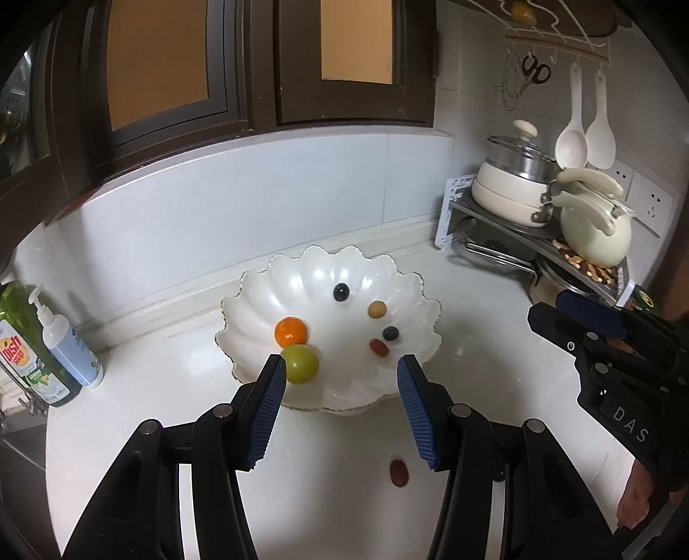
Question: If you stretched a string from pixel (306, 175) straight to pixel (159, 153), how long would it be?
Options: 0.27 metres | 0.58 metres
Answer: 0.27 metres

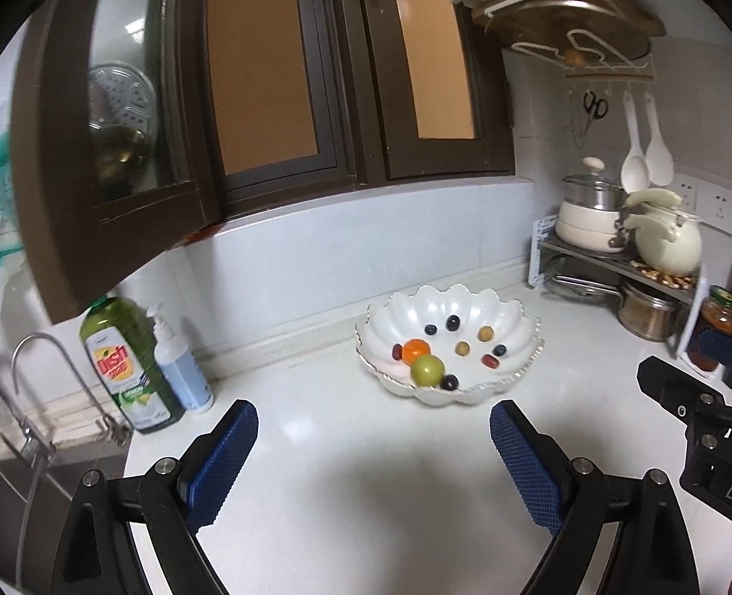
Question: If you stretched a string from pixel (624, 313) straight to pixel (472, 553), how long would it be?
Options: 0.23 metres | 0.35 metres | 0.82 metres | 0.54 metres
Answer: 0.54 metres

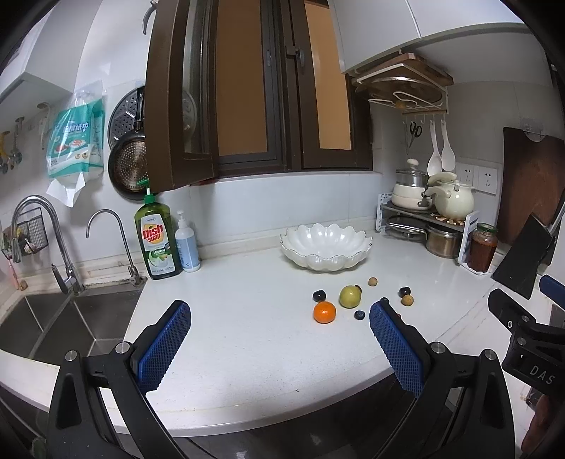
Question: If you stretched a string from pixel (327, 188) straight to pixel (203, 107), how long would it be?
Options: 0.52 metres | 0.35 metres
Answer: 0.52 metres

